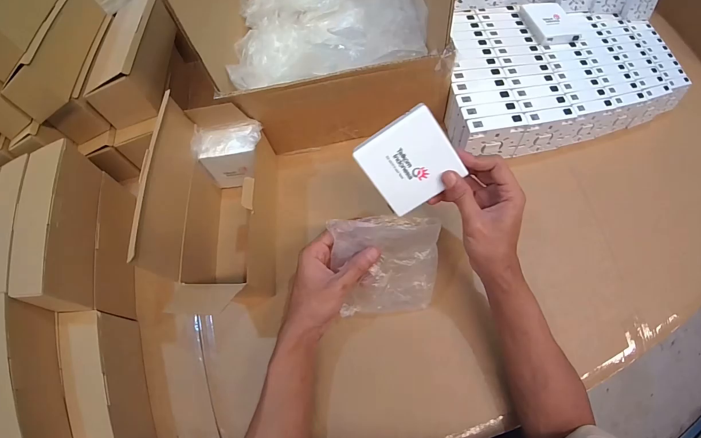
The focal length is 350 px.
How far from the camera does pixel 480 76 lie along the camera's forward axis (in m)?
0.442

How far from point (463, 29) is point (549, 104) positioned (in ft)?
0.603

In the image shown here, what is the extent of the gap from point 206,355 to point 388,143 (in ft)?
1.191

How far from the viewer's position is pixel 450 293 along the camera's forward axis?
17.21 inches

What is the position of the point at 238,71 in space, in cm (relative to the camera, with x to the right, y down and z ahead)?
(-14.8, -18.7, 41.2)

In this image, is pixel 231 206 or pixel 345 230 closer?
pixel 345 230

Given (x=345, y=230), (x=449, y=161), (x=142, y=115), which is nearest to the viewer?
(x=449, y=161)

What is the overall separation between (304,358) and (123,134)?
16.47 inches

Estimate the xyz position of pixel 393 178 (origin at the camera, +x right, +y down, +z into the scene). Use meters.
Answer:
(0.043, -0.040, 0.346)

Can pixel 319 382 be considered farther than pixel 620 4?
No

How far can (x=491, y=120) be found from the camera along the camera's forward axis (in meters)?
0.416

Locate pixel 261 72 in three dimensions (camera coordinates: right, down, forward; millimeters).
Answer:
(-124, -195, 438)

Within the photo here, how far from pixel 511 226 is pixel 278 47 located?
1.261 ft

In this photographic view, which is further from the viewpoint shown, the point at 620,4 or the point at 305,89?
the point at 620,4

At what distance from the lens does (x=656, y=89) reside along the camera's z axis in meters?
0.406

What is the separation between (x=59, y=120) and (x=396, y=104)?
0.509 metres

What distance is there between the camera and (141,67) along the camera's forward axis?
0.411 meters

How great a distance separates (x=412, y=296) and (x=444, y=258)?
81 millimetres

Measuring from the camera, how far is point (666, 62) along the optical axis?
421 mm

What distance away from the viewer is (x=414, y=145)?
33.0 cm

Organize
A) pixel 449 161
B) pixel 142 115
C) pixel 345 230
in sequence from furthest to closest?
pixel 142 115
pixel 345 230
pixel 449 161

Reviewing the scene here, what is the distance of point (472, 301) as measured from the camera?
43.3 centimetres

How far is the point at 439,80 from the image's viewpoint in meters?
0.417
